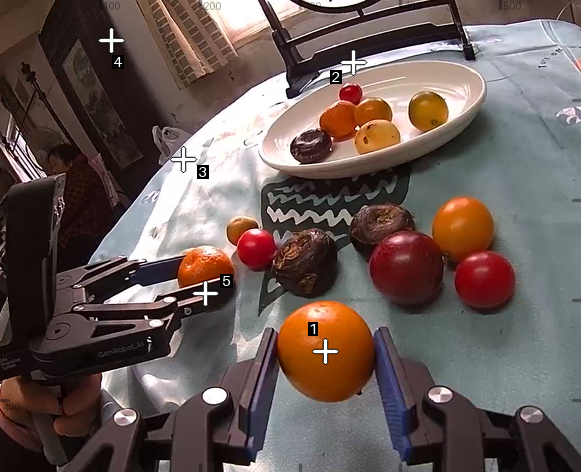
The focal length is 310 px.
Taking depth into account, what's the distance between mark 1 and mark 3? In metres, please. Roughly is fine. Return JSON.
{"result_m": 0.54}
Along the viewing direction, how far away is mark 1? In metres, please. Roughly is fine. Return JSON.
{"result_m": 0.10}
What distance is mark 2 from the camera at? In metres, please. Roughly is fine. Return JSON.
{"result_m": 0.60}
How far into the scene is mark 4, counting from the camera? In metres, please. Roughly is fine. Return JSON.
{"result_m": 1.26}
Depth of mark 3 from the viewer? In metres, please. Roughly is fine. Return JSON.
{"result_m": 0.56}
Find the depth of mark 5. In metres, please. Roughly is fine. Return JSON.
{"result_m": 0.20}
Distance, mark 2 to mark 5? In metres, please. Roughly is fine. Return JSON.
{"result_m": 0.61}
